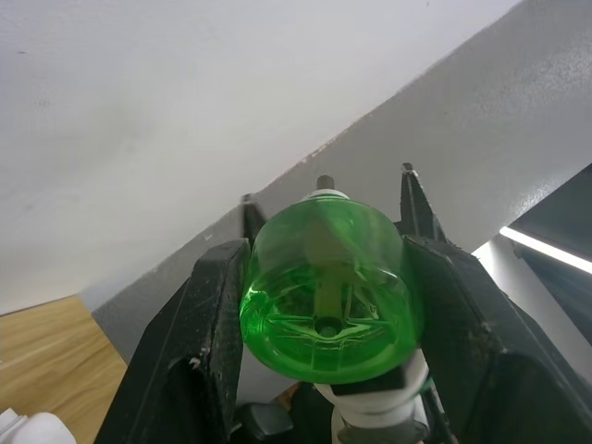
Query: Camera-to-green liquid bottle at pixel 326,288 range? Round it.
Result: approximately 8 centimeters
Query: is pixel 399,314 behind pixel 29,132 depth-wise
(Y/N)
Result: N
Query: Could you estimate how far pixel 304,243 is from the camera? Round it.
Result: approximately 9 centimeters
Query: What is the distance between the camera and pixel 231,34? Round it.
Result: approximately 26 centimeters
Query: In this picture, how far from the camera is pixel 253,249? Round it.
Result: approximately 10 centimeters
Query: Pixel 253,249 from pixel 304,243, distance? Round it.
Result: approximately 2 centimeters
